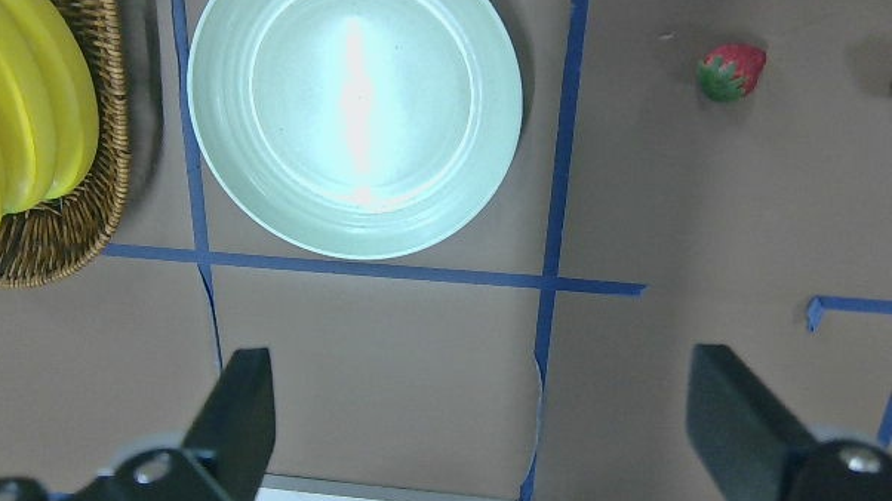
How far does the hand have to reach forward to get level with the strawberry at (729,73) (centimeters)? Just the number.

23.1

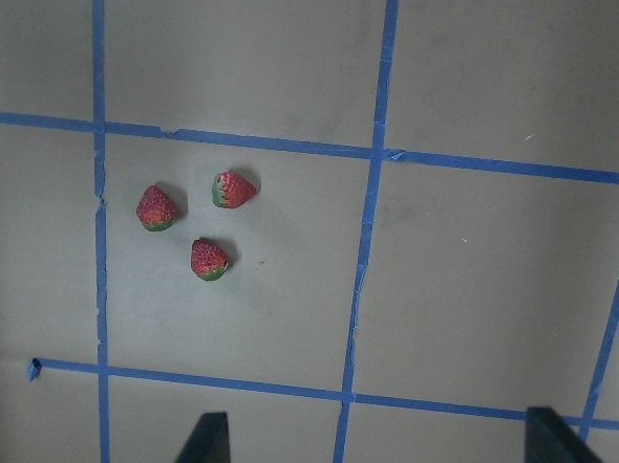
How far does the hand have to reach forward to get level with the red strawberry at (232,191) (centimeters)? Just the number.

25.2

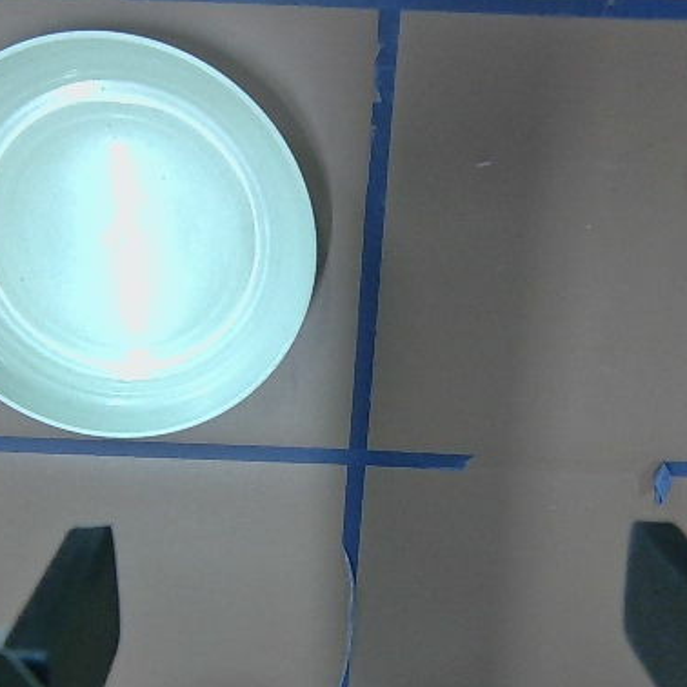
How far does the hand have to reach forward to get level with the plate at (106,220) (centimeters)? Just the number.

27.0

